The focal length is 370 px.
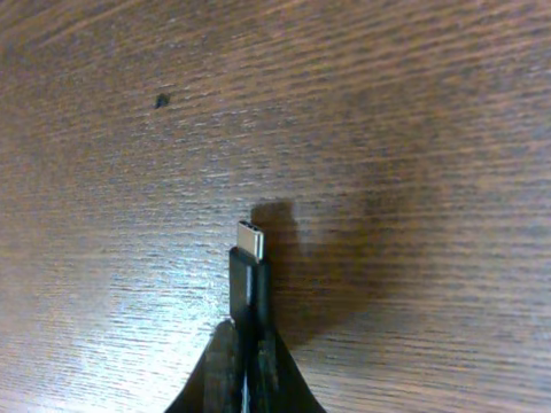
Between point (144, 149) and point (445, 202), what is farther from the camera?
point (144, 149)

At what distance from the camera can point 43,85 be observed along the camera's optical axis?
0.101m

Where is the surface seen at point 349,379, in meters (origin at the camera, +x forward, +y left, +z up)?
(0.093, -0.018, -0.043)

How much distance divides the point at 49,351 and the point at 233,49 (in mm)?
142

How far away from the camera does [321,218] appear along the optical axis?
0.270ft

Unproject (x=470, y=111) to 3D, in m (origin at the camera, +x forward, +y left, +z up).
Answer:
(0.065, -0.033, 0.016)

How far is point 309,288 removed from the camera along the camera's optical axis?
8.9 centimetres

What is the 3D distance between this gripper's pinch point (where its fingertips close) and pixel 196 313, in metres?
0.021

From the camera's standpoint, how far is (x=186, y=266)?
102mm

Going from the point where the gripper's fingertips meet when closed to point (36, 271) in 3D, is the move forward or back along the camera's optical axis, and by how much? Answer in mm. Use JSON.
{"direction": "forward", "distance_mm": 37}

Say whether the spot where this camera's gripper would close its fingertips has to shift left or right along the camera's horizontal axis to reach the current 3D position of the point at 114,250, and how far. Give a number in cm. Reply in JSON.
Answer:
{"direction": "left", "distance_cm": 4.4}

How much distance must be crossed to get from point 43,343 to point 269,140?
0.134 metres

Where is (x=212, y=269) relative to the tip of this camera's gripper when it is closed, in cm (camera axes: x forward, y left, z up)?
(0.4, 1.1, 1.8)

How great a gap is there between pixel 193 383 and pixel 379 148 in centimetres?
5.6

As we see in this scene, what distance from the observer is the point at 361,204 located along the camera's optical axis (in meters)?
0.078

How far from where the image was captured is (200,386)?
64mm

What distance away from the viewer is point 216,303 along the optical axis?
102 millimetres

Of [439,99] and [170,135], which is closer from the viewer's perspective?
[439,99]

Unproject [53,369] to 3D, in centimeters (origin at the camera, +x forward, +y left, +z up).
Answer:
(15.0, 9.3, -6.8)

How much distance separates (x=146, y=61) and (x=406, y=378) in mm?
95

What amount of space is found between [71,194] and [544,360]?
0.409 feet

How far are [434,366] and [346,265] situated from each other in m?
0.029

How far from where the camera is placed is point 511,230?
69 millimetres

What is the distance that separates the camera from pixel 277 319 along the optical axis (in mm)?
95
